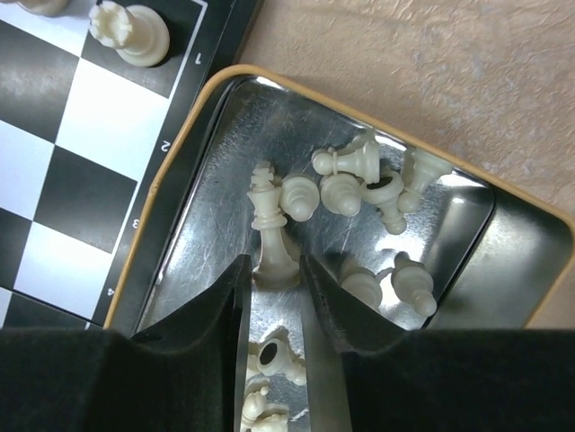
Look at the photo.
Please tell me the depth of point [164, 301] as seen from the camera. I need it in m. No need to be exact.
Roughly 0.17 meters.
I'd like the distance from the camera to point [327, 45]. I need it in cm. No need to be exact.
Close to 14 centimeters.
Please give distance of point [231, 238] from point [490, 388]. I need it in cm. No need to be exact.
Just about 13 centimeters.
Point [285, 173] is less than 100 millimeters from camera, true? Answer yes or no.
no
